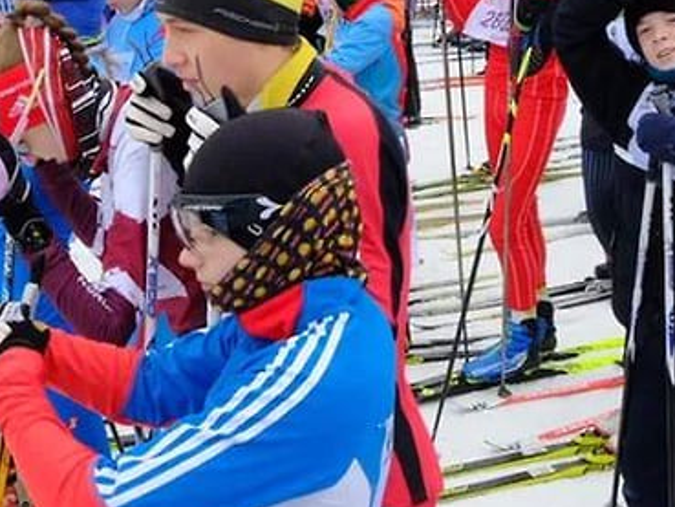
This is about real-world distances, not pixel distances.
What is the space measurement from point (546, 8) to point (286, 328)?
2.75m

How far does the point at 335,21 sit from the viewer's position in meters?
5.51

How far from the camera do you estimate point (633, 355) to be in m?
3.45

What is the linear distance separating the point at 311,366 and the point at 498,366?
3728mm

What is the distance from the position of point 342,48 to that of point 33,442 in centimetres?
335

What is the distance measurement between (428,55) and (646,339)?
9.09 metres

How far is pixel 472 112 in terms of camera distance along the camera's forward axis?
1040 centimetres

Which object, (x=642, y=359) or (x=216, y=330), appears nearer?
(x=216, y=330)

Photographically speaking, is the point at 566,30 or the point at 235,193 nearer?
the point at 235,193

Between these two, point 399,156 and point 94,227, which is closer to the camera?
point 399,156

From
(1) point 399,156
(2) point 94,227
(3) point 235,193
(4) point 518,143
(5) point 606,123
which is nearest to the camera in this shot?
(3) point 235,193

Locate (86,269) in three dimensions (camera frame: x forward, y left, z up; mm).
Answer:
(3003, 545, -36)

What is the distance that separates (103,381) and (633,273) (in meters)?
1.93

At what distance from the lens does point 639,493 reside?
359 centimetres

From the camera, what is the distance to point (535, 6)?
175 inches

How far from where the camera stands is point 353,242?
6.44 ft

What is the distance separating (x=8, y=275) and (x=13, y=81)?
20.8 inches

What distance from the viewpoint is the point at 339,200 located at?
1.94 meters

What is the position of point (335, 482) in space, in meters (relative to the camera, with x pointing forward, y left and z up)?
(1.90, 0.00, -0.31)

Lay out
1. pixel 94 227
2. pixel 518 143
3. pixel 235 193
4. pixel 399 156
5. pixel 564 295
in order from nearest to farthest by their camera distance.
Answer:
pixel 235 193 < pixel 399 156 < pixel 94 227 < pixel 518 143 < pixel 564 295

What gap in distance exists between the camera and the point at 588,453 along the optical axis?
4863mm

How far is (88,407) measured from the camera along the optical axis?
2.25m

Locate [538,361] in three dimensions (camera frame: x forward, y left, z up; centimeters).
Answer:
(561, -81, -43)
